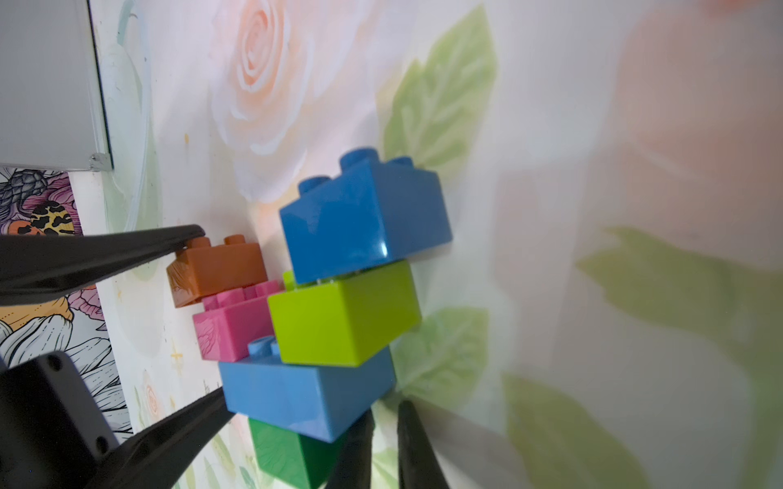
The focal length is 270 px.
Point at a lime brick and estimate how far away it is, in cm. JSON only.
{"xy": [338, 320], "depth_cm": 7.5}
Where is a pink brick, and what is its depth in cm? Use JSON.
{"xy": [235, 320], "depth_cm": 11.2}
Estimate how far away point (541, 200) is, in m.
0.065
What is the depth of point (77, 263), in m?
0.101
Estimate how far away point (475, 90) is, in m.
0.070
